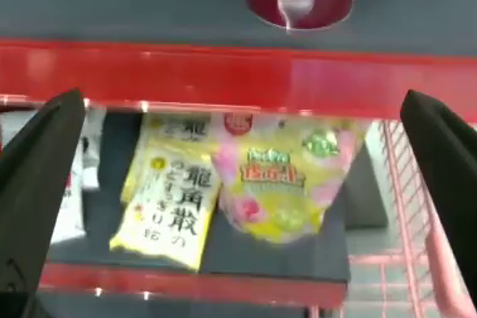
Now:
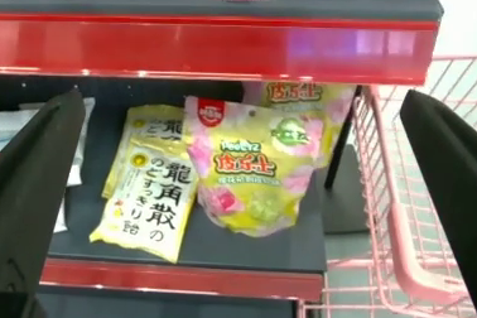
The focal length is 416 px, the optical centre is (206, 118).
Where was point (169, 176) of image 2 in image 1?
[190, 179]
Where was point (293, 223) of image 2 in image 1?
[317, 231]
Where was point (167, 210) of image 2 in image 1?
[188, 215]
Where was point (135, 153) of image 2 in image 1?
[154, 155]
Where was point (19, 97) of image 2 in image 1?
hidden
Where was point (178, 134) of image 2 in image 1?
[197, 135]
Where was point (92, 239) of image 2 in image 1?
[113, 244]
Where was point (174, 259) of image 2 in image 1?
[197, 265]
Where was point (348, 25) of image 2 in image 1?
[421, 62]
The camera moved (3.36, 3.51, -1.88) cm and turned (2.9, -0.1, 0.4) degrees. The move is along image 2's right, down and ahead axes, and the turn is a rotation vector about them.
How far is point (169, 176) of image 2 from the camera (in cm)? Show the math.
Match in image 1: (190, 179)
Lens distortion: small
Corrected for the turn = (190, 179) rotated by (-2.9, 0.1, -0.4) degrees = (191, 201)
Parallax in y = 201 − 176 = 25 px
Pixels from centre = 201 − 118 = 83 px
Depth = (focal length × move down − pixels from centre × move ahead) / parallax = (416 × 3.51 − 83 × (-1.88)) / 25 = (1460.16 − (-156.04)) / 25 = 1616.2 / 25 = 64.6 cm
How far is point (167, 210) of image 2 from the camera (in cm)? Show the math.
Match in image 1: (188, 215)
Lens distortion: small
Corrected for the turn = (188, 215) rotated by (-2.9, 0.1, -0.4) degrees = (189, 238)
Parallax in y = 238 − 210 = 28 px
Pixels from centre = 238 − 118 = 120 px
Depth = (focal length × move down − pixels from centre × move ahead) / parallax = (416 × 3.51 − 120 × (-1.88)) / 28 = (1460.16 − (-225.6)) / 28 = 1685.76 / 28 = 60.2 cm
